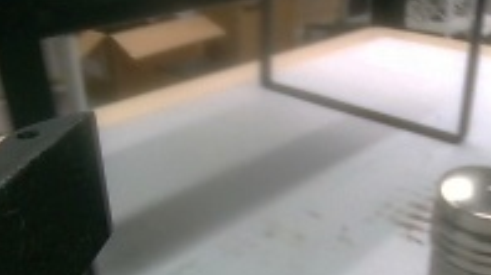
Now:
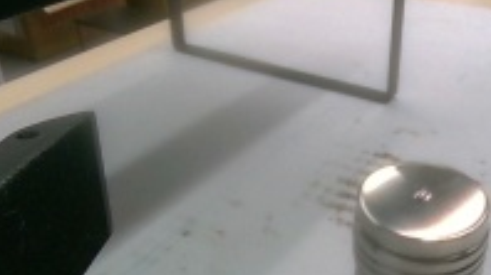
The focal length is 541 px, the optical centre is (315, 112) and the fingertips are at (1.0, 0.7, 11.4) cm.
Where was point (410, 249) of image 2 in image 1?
[483, 228]
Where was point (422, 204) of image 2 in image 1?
out of view
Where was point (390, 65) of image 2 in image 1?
[462, 111]
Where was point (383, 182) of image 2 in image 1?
[460, 178]
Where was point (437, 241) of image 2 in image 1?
out of view
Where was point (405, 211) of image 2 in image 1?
[480, 199]
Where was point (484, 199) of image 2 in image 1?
out of view
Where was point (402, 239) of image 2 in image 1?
[477, 219]
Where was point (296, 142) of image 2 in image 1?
[371, 170]
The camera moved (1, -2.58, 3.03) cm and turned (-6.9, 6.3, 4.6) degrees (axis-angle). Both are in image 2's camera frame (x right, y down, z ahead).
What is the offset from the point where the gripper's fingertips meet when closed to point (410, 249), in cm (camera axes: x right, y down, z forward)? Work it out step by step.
Same point in image 1: (483, 228)
Lens distortion: small
With the camera's turn undone = (483, 228) rotated by (6.9, -6.3, -4.6) degrees = (423, 148)
Shift in y = 148 − 249 = -101 px
Pixels from centre = 148 − 112 = 36 px
Depth = (focal length × move down − pixels from centre × move ahead) / shift = (541 × (-2.58) − 36 × 3.03) / (-101) = (-1395.78 − 109.08) / (-101) = -1504.86 / (-101) = 14.9 cm
Right of the camera = (x − centre x) × depth / focal length = (410 − 315) × 14.9 / 541 = 2.6 cm
Down from the camera = (y − centre y) × depth / focal length = (249 − 112) × 14.9 / 541 = 3.8 cm
Offset = (right, down, depth) − fingertips = (2.6, 3.8, 14.9) − (1.0, 0.7, 11.4) = (1.6, 3.1, 3.5) cm
Between the fingers? no
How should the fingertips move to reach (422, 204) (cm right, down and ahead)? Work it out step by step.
Same point in image 1: out of view, so can't triangulate
Depth by eye ≈ 16.1 cm
Right of the camera = (x − centre x) × depth / focal length = (422 − 315) × 16.1 / 541 = 3.2 cm
Down from the camera = (y − centre y) × depth / focal length = (204 − 112) × 16.1 / 541 = 2.7 cm
Offset = (right, down, depth) − fingertips = (3.2, 2.7, 16.1) − (1.0, 0.7, 11.4) = (2.2, 2.0, 4.7) cm
Between the fingers? no
